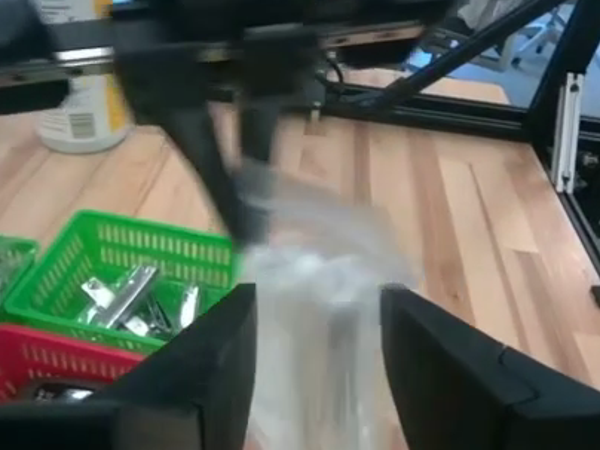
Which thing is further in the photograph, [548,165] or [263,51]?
[548,165]

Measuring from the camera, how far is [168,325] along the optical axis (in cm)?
38.0

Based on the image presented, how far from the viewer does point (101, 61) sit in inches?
6.45

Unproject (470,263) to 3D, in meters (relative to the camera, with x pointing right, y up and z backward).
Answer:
(0.170, -0.038, -0.488)

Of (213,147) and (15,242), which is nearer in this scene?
(213,147)

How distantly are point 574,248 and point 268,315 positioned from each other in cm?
49.4

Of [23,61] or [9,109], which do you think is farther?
[9,109]

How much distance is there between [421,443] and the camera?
0.085 meters

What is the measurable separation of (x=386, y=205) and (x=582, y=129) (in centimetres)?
34.9

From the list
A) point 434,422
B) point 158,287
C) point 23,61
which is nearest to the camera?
point 434,422

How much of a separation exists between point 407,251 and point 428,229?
0.047 meters

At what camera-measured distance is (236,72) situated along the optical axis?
0.164m

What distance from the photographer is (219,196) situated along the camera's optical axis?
16.7 cm

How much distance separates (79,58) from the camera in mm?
164

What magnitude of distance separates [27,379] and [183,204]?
23.4 centimetres

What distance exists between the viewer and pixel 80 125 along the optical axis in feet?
1.739

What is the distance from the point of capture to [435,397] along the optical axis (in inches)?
3.10

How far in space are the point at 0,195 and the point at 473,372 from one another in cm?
54.0

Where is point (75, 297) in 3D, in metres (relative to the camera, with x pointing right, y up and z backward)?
(-0.187, -0.060, -0.392)

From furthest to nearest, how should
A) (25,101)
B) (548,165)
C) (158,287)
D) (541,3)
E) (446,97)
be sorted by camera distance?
1. (446,97)
2. (548,165)
3. (541,3)
4. (158,287)
5. (25,101)

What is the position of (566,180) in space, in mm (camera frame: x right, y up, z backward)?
(332, 56, -609)

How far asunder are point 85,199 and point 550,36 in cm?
351.3

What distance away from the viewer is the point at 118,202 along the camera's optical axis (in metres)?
0.500
